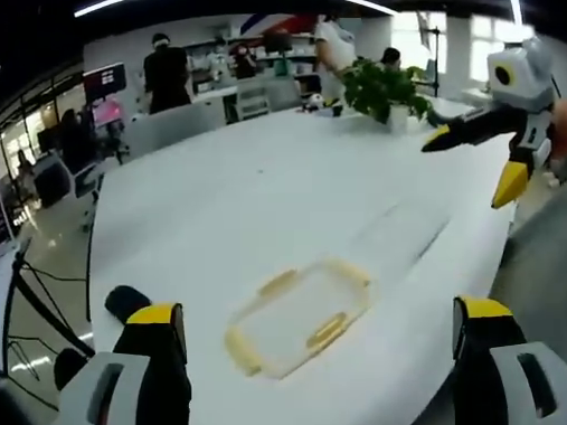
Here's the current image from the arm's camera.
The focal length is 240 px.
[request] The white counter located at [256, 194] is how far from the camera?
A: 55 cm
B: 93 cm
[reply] A
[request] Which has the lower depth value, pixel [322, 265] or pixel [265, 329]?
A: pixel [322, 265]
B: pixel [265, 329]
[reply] B
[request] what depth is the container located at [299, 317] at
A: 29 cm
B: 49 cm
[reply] A
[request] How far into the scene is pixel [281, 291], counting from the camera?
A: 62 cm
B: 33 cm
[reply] B
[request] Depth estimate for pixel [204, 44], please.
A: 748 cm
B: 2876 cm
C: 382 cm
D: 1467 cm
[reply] C
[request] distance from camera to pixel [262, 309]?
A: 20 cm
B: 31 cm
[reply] B
